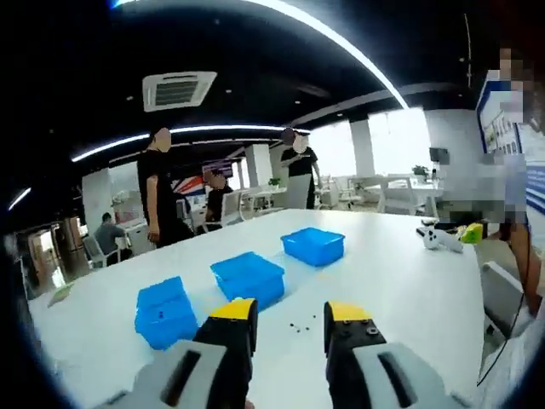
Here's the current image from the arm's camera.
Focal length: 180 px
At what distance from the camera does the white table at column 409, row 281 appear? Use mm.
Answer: About 302 mm
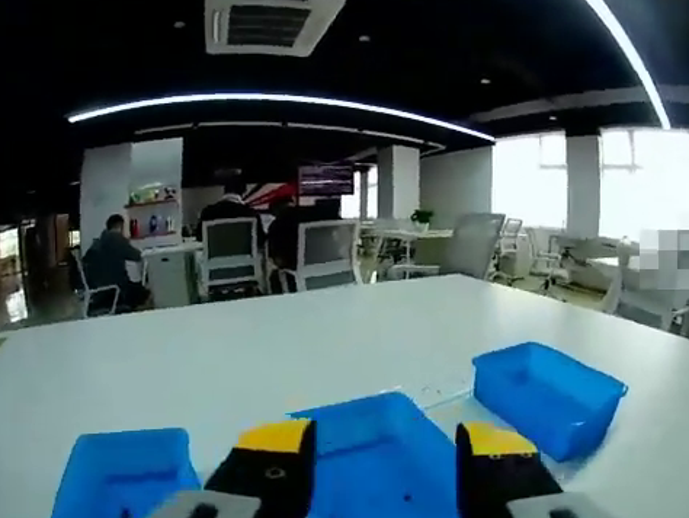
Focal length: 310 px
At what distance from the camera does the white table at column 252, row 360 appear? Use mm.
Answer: About 469 mm
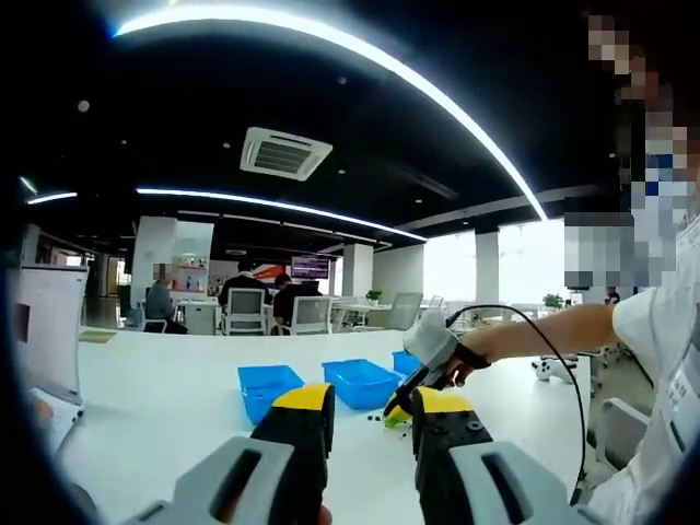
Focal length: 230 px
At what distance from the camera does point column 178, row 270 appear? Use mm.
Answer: About 2869 mm
